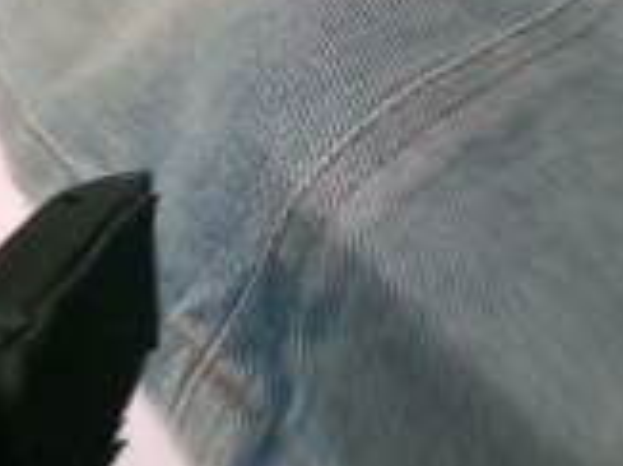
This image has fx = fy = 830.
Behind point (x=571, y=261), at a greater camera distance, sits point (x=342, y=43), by 2.3 centimeters.
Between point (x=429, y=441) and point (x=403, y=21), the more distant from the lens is point (x=403, y=21).
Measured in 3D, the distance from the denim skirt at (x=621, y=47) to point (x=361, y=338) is 6.3 centimeters.
